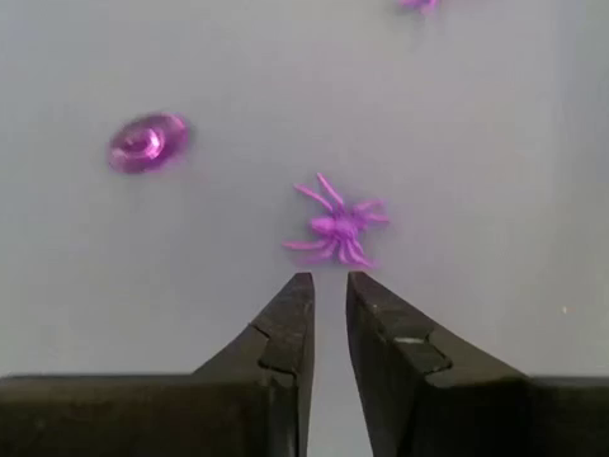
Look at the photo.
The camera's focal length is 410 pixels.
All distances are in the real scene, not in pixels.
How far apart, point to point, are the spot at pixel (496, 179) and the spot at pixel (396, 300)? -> 6.8 centimeters.
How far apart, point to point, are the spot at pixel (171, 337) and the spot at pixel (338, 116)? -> 8.5 centimeters.
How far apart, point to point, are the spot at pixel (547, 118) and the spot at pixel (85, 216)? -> 14.4 centimeters.
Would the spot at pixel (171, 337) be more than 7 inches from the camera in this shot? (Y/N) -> N.
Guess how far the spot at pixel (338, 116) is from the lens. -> 12.3 centimeters.
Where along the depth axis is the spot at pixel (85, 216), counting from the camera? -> 11.9 centimeters.
